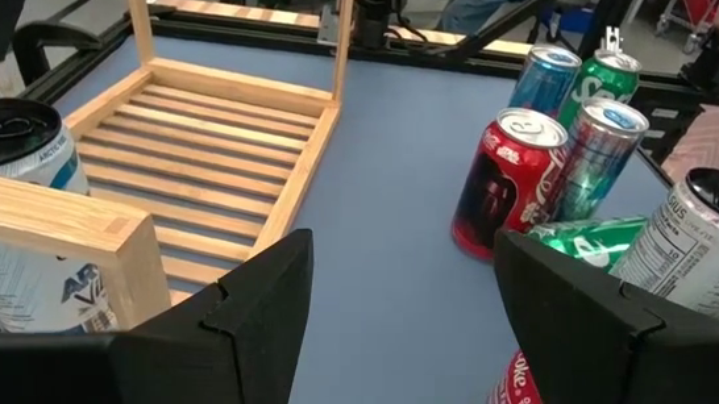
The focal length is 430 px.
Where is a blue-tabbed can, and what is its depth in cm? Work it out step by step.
Location: (552, 63)
Opposite edges: (521, 71), (569, 90)
Size in pixels = √((569 - 521)² + (90 - 71)²) = 52 px
Actual size ≈ 5.0 cm
Depth = focal length · actual size / size in pixels = 430 · 5.0 / 52 = 41.3 cm
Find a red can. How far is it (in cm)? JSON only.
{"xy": [520, 157], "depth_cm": 31.3}
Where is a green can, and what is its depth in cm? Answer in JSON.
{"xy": [607, 76], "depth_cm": 45.4}
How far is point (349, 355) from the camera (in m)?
0.292
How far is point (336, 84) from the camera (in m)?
0.502
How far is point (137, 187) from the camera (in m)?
0.381
